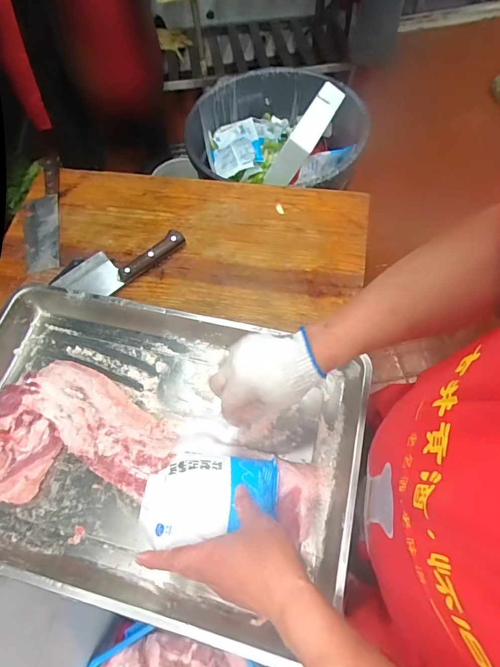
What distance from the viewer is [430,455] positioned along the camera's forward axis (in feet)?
0.949

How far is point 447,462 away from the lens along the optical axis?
0.877ft

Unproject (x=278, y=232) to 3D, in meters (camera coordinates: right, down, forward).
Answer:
(0.062, -0.215, 0.842)

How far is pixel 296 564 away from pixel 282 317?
0.460 metres

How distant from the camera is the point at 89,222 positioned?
3.030 feet

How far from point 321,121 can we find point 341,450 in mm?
956

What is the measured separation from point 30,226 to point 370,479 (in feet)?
3.056

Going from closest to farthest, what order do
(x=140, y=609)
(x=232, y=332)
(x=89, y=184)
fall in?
(x=140, y=609) → (x=232, y=332) → (x=89, y=184)

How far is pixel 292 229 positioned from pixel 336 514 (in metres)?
0.562

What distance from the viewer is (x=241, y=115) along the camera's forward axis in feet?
4.098

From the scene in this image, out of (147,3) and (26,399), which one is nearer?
(26,399)

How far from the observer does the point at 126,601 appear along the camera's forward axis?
46.2 cm

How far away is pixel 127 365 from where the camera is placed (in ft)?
2.109

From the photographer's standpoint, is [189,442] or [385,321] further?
[189,442]

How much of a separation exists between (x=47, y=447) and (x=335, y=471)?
0.411 metres

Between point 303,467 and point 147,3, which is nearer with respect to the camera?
point 303,467

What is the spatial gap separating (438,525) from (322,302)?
533 mm

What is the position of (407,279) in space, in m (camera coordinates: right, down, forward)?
(0.164, -0.056, 0.411)

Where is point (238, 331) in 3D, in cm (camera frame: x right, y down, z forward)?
(-1.8, -0.3, 61.3)

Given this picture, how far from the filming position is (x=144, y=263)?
822 millimetres

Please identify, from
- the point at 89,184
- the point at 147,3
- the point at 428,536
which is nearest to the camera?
the point at 428,536

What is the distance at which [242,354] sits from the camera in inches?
18.29

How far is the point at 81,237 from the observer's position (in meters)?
0.897
